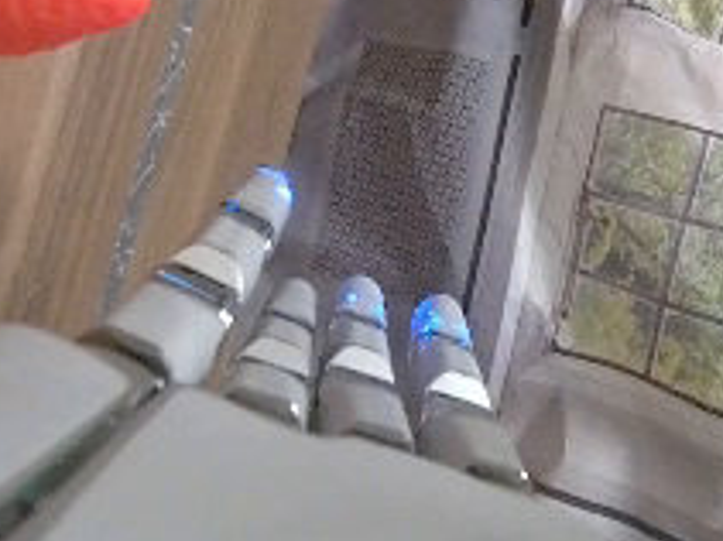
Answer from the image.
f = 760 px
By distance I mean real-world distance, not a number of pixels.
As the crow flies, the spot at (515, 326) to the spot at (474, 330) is 3.0 cm.
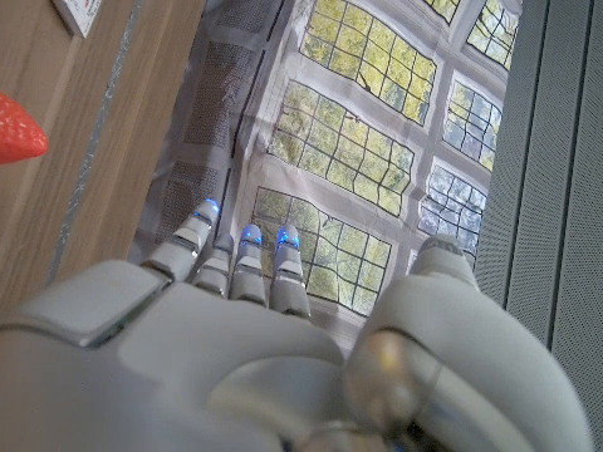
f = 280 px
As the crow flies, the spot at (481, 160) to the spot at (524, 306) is 86.9 cm.
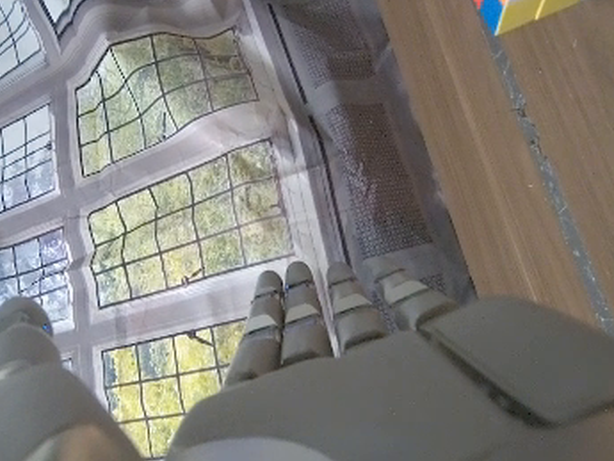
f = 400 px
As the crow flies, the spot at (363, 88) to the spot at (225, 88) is 20.8 cm.
